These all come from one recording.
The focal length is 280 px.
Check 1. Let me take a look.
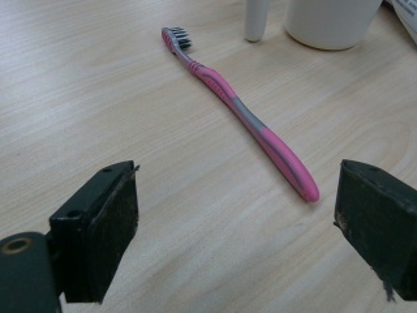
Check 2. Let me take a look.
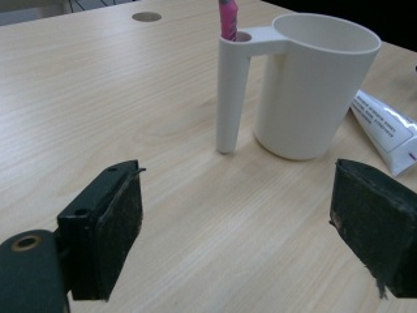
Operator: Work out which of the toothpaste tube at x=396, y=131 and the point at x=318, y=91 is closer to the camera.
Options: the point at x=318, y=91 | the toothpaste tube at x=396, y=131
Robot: the point at x=318, y=91
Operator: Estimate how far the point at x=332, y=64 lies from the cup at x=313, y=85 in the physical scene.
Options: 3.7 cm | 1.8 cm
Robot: 1.8 cm
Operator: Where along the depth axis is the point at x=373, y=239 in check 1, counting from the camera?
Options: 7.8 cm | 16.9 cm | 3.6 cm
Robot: 7.8 cm
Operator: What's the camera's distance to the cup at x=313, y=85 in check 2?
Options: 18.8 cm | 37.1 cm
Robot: 18.8 cm
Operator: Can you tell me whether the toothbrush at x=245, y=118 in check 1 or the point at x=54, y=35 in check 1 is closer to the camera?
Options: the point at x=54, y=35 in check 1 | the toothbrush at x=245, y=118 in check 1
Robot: the toothbrush at x=245, y=118 in check 1
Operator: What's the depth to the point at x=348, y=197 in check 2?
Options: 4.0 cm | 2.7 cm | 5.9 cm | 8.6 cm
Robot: 8.6 cm
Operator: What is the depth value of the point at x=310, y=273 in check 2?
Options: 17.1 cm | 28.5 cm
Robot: 17.1 cm
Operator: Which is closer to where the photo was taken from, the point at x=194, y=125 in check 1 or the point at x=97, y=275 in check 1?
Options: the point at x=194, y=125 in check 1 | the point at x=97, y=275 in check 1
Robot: the point at x=97, y=275 in check 1
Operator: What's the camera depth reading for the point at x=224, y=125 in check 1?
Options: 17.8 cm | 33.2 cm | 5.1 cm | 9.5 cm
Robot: 17.8 cm
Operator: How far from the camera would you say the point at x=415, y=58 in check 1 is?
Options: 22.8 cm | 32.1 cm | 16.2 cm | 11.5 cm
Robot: 22.8 cm
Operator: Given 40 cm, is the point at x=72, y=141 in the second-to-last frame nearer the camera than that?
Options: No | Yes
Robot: Yes
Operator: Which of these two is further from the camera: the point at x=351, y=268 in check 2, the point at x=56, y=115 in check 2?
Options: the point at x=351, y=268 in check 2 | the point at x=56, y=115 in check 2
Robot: the point at x=56, y=115 in check 2
